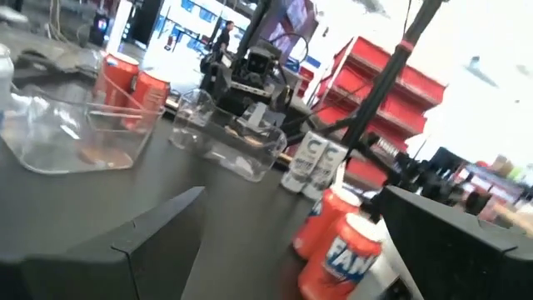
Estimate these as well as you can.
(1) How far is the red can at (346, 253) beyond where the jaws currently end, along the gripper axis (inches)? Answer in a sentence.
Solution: The approach depth from the fingertips to the red can at (346, 253) is about 6.5 inches.
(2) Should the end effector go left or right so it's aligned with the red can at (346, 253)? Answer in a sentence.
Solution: Relative to the gripper, the red can at (346, 253) is on the right.
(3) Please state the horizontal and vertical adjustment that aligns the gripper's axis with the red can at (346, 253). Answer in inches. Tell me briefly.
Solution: It's 3.3 inches right and 6.6 inches down.
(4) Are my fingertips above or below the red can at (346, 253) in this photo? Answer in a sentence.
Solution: In the photo, the fingertips are above the red can at (346, 253).
